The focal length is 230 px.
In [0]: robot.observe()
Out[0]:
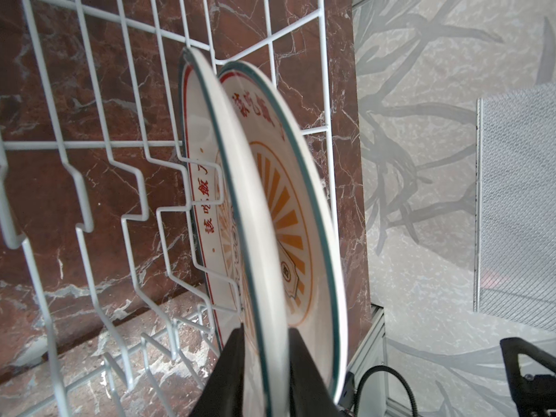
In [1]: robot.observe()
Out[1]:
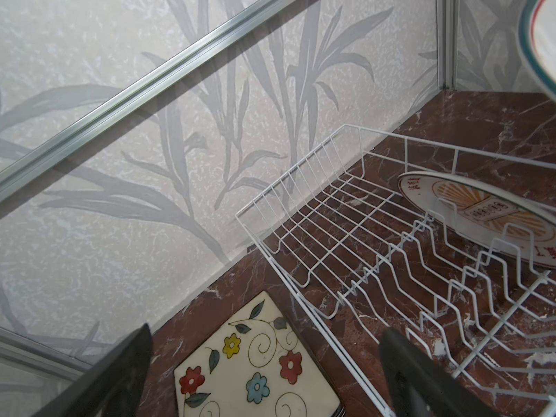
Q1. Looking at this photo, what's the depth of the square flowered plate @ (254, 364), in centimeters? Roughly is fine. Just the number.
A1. 36

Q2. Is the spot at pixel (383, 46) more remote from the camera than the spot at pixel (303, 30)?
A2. yes

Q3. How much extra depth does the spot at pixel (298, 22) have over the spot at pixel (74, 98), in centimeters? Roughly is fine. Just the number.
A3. 13

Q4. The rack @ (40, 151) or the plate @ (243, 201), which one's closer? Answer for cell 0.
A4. plate

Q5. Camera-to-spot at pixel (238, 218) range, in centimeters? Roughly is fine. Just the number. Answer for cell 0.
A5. 6

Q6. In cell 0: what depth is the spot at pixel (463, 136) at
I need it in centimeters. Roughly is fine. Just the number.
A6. 49

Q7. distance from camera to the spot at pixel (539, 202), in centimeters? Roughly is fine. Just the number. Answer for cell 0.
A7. 43

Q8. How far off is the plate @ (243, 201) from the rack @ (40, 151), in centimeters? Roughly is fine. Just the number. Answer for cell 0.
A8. 18

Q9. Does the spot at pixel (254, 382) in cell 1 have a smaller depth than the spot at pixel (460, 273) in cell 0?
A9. yes

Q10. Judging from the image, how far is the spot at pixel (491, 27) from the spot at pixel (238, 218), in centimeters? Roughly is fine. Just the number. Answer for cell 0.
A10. 61

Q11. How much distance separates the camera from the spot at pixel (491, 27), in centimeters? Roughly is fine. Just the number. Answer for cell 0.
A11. 43

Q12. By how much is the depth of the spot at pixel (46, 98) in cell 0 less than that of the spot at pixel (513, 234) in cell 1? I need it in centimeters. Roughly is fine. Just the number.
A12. 16

